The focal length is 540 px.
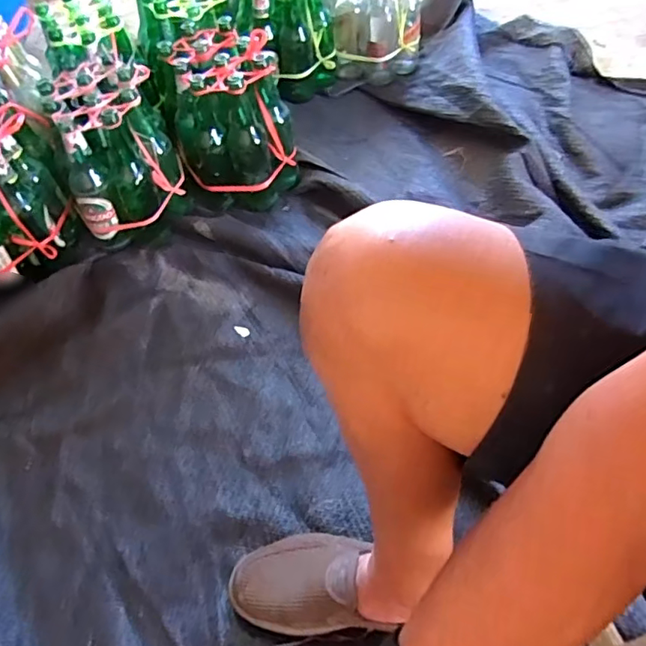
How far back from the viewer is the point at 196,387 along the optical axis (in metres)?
0.840

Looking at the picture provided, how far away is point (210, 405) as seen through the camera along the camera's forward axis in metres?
0.823

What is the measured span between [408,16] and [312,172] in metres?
0.515

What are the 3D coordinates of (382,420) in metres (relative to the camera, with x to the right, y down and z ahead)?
(0.041, 0.068, 0.401)

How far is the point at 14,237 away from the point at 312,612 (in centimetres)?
71.8

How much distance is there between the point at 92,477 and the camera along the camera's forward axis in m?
0.767

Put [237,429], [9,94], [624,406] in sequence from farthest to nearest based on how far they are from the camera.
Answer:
1. [9,94]
2. [237,429]
3. [624,406]

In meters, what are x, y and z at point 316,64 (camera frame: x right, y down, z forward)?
(-0.015, -0.583, 1.181)

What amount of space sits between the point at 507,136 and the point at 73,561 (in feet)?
3.275

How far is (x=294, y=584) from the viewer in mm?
634

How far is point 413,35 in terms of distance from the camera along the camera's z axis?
1.200 m

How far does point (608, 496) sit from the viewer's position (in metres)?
0.279

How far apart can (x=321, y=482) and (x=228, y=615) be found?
0.193m

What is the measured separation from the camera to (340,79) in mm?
1270

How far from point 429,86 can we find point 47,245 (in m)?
0.861

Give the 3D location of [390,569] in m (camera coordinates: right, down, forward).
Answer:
(0.063, 0.239, 0.563)

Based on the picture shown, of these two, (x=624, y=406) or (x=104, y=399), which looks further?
(x=104, y=399)

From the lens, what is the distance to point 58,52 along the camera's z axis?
3.045 feet

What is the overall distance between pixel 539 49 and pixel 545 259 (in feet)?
3.930

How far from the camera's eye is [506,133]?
1.033 meters

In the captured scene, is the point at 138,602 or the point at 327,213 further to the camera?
the point at 327,213

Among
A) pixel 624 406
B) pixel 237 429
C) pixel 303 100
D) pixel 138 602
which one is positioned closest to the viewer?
pixel 624 406

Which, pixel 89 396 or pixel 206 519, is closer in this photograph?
pixel 206 519
